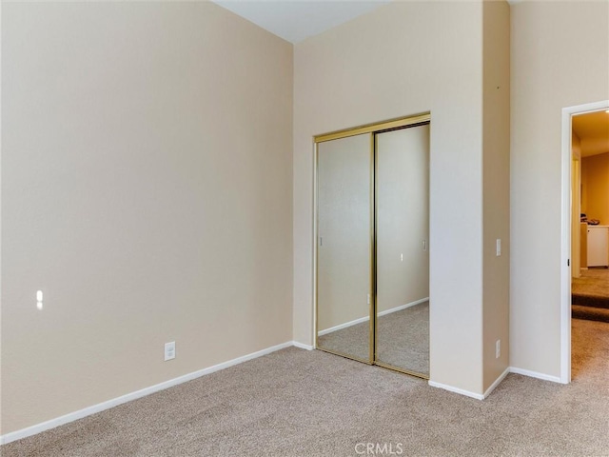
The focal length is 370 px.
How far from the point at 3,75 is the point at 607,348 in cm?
491

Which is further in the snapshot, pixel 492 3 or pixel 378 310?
pixel 378 310

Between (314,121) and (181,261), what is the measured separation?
5.78 feet

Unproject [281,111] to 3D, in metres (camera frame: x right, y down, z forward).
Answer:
(-0.22, -1.11, 3.55)

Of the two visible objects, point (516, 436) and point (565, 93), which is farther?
point (565, 93)

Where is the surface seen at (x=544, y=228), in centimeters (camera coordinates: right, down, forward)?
(180, 0, 281)

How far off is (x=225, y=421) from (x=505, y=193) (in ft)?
8.30

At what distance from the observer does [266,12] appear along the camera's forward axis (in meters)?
3.13

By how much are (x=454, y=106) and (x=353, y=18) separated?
1.28m

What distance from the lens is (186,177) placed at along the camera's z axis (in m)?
2.79

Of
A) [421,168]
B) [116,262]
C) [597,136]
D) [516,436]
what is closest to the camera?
[516,436]

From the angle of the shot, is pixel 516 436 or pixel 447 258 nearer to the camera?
pixel 516 436

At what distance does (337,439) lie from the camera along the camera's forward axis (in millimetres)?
2025

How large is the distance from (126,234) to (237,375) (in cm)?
136

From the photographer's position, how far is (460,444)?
6.48 ft

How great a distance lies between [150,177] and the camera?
8.52ft

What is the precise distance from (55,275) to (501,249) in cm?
299

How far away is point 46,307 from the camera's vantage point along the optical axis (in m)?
2.14

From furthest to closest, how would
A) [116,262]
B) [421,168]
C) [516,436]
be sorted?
[421,168] → [116,262] → [516,436]

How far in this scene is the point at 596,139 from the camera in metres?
6.38

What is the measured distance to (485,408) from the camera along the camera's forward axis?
2348 millimetres

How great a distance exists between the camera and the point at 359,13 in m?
3.15

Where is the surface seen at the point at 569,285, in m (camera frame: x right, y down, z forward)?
(1.94, 0.41, 2.74)
